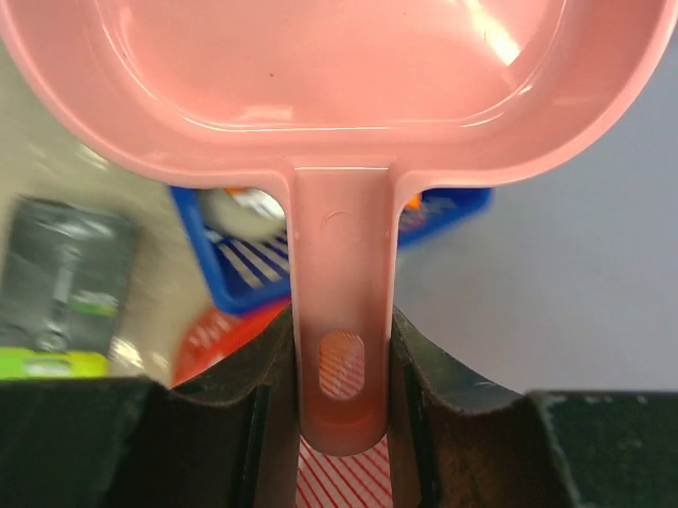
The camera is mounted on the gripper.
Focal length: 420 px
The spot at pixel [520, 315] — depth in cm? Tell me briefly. I'd say 44.2 cm.
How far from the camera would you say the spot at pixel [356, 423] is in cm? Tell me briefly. That's 11.8 cm.
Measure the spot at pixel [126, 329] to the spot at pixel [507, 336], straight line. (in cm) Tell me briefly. Best guess: 41.4 cm.
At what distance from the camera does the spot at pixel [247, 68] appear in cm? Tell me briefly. 11.1 cm.
